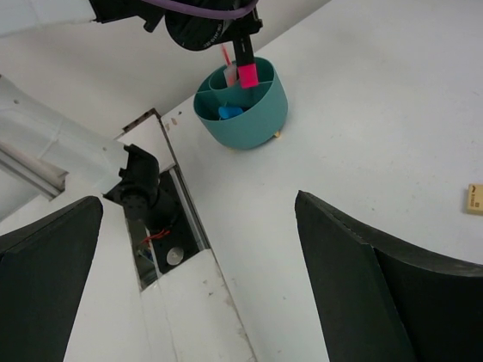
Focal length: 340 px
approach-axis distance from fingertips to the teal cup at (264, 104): 0.31m
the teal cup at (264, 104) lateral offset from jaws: right by 0.09m
